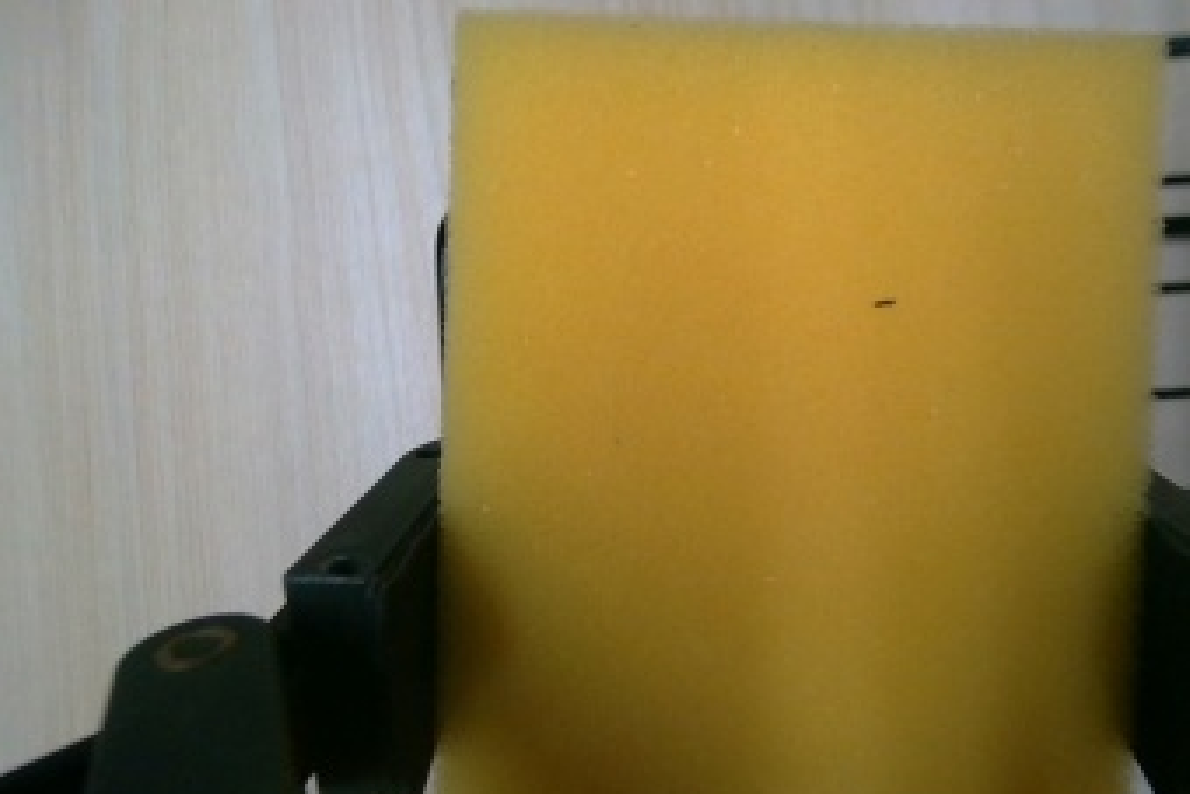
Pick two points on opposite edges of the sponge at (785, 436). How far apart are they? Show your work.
True size ≈ 7.0 cm
Opposite edges: (447, 425), (1143, 448)
Apparent size = √((1143 - 447)² + (448 - 425)²) = 696 px
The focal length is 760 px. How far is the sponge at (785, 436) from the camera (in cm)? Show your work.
Depth = focal length × true size / apparent size = 760 × 7.0 / 696 = 7.6 cm
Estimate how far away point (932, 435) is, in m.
0.07
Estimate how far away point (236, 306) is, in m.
0.17
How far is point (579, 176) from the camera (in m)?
0.07
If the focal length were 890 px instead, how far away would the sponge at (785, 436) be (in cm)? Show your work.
Depth = focal length × true size / apparent size = 890 × 7.0 / 696 = 9.0 cm
